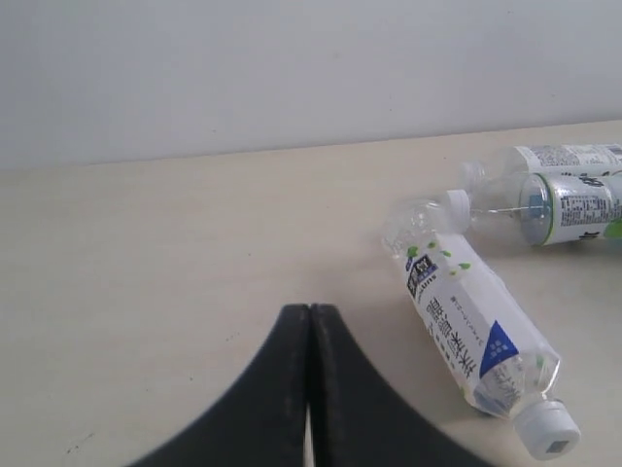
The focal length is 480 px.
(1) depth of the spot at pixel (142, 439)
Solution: about 0.308 meters
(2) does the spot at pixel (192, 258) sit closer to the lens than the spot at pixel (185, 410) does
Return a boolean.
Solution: false
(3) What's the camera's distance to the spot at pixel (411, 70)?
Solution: about 0.657 meters
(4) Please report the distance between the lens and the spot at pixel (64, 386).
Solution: about 0.344 meters
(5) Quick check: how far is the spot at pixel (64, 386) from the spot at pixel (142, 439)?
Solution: about 0.080 meters
